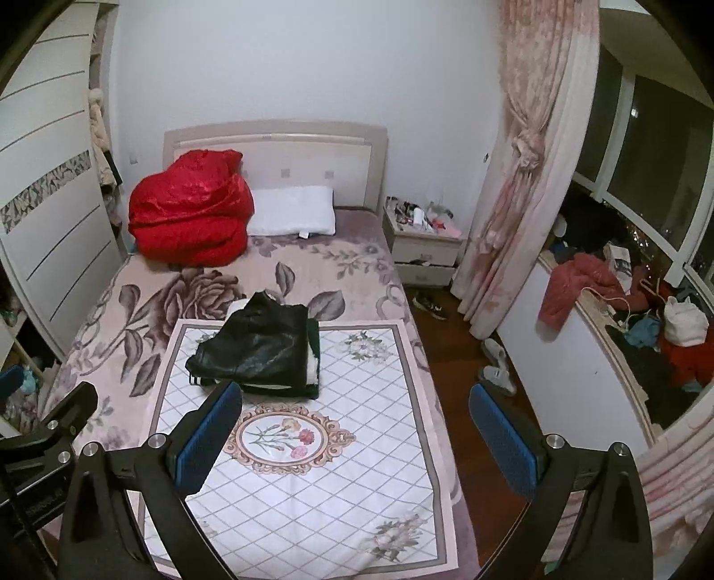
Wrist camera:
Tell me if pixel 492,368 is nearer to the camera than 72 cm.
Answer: no
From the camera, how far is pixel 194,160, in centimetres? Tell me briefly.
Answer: The camera sees pixel 194,160 at a depth of 131.2 cm.
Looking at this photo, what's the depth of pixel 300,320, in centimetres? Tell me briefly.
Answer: Pixel 300,320 has a depth from the camera of 85.2 cm.
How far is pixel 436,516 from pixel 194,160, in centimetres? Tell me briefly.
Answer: The estimated distance from pixel 194,160 to pixel 436,516 is 207.1 cm.
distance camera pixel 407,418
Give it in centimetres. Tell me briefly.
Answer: The range from the camera to pixel 407,418 is 87.0 cm.
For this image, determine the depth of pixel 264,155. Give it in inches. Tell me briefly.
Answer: Seen from the camera, pixel 264,155 lies at a depth of 65.6 in.
